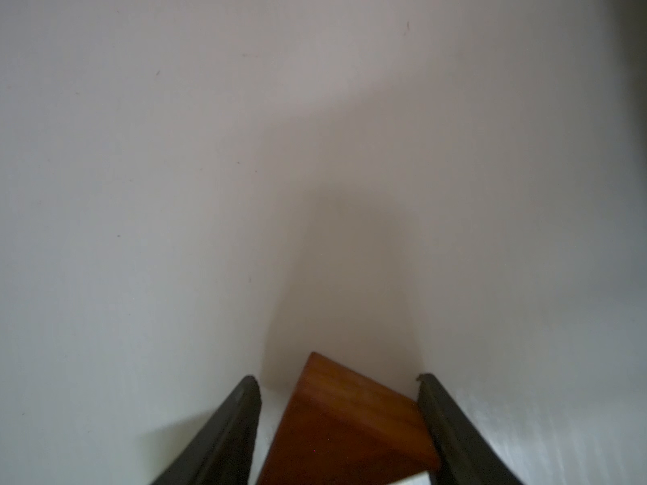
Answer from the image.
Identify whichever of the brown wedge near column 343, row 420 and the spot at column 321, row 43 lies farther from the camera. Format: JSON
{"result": "spot at column 321, row 43"}
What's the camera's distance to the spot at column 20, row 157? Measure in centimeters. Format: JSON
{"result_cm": 12.1}
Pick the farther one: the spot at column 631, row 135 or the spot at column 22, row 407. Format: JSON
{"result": "spot at column 22, row 407"}
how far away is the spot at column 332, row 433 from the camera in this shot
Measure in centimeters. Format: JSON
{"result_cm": 7.7}
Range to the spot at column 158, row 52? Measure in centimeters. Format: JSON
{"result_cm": 11.5}
